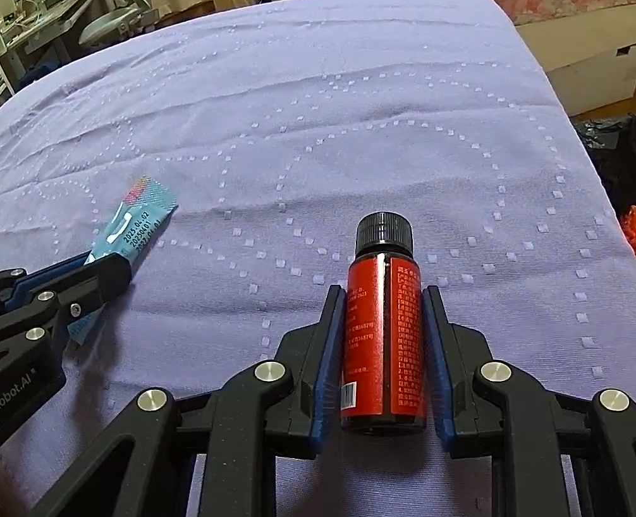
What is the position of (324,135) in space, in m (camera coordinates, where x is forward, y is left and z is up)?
(0.195, -0.002, 0.063)

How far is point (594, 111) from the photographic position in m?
1.009

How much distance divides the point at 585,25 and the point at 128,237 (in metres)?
1.132

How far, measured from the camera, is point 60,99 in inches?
13.71

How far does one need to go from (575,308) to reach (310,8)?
34.9 centimetres

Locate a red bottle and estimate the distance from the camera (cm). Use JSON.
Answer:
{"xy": [384, 331], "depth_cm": 10.5}

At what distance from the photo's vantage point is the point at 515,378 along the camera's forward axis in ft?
0.238

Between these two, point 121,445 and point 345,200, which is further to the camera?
point 345,200

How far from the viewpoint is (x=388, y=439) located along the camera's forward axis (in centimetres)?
10.8

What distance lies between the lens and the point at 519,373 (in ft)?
0.242

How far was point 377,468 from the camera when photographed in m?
0.104

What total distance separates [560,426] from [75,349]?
184 mm

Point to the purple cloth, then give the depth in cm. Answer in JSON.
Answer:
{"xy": [270, 123], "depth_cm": 21.3}

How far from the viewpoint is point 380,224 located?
12.8 cm

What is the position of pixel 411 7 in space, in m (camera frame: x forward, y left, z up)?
(0.284, -0.076, 0.220)

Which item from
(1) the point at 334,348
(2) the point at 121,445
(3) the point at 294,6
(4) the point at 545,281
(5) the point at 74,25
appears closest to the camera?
(2) the point at 121,445

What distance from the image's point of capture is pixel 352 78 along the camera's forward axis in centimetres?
22.3

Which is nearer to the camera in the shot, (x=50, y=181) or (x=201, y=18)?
(x=50, y=181)

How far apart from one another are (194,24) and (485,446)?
1.520 feet
